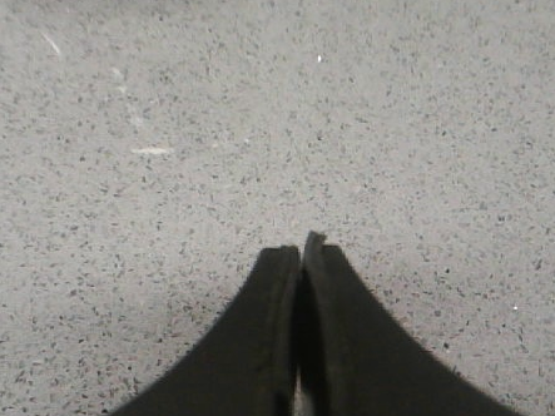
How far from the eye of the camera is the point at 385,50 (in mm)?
326

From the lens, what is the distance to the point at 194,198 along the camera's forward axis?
0.293 meters

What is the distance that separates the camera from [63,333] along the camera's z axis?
27.0 centimetres

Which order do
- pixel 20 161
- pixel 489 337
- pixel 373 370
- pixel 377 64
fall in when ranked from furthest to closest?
pixel 377 64 > pixel 20 161 > pixel 489 337 > pixel 373 370

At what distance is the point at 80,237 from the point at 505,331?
0.629ft

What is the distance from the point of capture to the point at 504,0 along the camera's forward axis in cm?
33.9

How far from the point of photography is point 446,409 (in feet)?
0.226

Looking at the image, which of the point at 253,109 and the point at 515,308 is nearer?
the point at 515,308

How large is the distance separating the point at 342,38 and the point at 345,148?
0.227 feet

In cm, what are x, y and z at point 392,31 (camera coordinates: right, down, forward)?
(6.4, -9.7, 33.0)

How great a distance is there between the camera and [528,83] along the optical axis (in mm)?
317

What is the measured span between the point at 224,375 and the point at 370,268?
0.681 feet

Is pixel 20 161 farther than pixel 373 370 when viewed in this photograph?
Yes

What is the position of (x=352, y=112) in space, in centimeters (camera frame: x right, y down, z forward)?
(3.9, -4.9, 31.0)

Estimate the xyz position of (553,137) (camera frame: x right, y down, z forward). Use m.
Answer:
(0.139, -0.035, 0.304)

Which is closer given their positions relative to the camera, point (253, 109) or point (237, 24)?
point (253, 109)

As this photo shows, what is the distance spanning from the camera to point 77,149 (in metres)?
0.303

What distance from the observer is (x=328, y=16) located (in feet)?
1.099

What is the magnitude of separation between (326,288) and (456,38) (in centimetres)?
26.6

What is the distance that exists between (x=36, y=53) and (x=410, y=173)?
0.205 meters

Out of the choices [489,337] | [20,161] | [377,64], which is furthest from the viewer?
[377,64]

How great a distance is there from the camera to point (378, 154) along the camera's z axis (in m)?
0.301

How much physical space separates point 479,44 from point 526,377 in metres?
0.172
